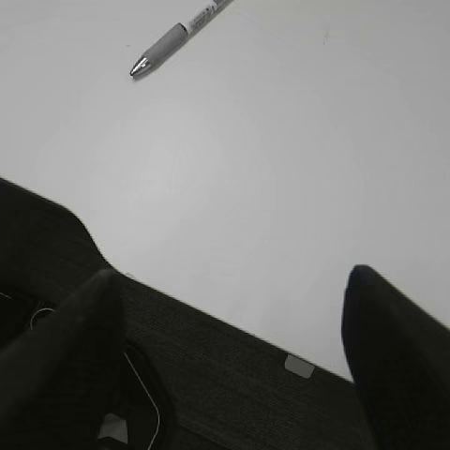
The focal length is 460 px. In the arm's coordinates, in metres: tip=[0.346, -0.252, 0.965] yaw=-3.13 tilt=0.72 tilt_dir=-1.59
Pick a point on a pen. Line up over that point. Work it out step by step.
Pen: pixel (182, 32)
Going straight down, the gripper lands at: (223, 329)
Gap right in the image ≈ -0.032 m
Gap up in the image ≈ 0.213 m
Image right, in the arm's axes = (cos(yaw), sin(yaw)) = (cos(-3.13), sin(-3.13)) = (-1.000, -0.012)
Image up, in the arm's axes = (-sin(yaw), cos(yaw)) = (0.012, -1.000)
Move = gap right × image right + gap up × image up = -0.032 × (-1.000, -0.012) + 0.213 × (0.012, -1.000) = (0.035, -0.213) m
Target = tip + move = (0.346, -0.252) + (0.035, -0.213) = (0.381, -0.465) m
Distance to move = √(0.035² + (-0.213)²) = 0.216 m
Lined up before the move (within 0.02 m)? 0.216 ≥ 0.02, so no
